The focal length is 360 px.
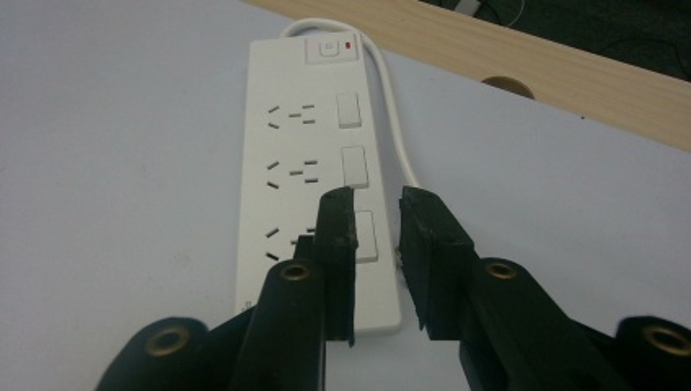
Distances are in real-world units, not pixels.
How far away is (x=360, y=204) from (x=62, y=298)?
0.189 metres

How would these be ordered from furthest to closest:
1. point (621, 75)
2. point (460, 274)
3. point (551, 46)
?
point (551, 46) → point (621, 75) → point (460, 274)

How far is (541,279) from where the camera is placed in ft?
0.666

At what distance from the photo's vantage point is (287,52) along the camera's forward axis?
0.861ft

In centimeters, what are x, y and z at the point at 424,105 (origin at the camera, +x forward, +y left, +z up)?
(26.4, -5.9, 6.7)

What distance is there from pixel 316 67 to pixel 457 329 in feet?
0.717

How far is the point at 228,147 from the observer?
0.257 meters

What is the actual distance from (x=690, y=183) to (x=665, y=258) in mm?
59

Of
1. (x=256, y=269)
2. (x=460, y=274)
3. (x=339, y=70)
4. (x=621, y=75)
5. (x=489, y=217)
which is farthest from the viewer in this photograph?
(x=621, y=75)

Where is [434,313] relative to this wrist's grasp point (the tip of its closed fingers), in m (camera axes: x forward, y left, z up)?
(-0.035, -0.011, -0.019)

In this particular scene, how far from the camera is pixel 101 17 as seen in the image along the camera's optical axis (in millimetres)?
333

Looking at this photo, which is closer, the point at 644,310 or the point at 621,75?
the point at 644,310

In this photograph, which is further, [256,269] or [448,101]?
[448,101]

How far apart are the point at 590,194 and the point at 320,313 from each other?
229 millimetres

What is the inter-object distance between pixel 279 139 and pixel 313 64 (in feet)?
0.220

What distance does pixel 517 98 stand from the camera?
0.856 feet

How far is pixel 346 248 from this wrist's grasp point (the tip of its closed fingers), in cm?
3.5

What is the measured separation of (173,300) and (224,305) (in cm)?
3.1

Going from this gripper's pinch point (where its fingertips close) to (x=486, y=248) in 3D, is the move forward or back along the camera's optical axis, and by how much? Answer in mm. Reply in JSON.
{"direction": "forward", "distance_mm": 101}

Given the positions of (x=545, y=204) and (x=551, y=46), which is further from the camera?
(x=551, y=46)

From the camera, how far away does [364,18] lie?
33.9 cm

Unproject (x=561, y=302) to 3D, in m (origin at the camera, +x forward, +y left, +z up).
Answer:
(0.197, -0.121, -0.060)

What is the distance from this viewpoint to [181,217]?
233mm

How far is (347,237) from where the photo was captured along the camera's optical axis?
0.082m

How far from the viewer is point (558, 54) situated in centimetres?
30.9

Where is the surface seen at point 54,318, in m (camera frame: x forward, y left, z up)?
(0.208, 0.171, -0.073)

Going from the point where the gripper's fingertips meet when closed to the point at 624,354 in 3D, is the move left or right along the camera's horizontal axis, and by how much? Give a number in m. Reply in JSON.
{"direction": "right", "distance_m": 0.038}
